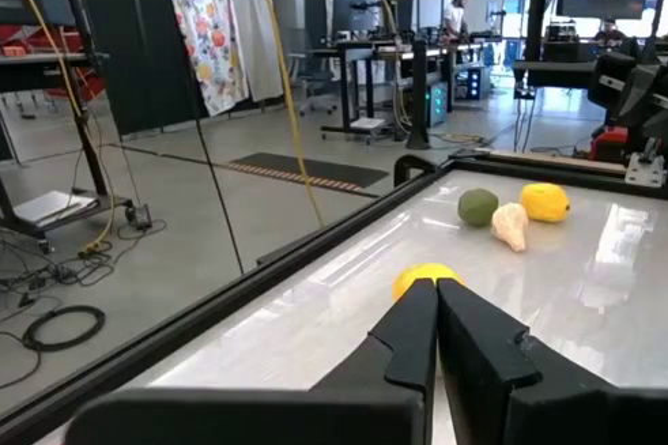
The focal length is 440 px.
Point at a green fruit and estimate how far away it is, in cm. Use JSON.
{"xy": [478, 203], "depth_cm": 55.6}
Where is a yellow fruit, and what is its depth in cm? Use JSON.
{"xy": [544, 196], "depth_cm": 57.0}
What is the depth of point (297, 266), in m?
0.47
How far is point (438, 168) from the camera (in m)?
0.76
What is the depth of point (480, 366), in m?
0.07
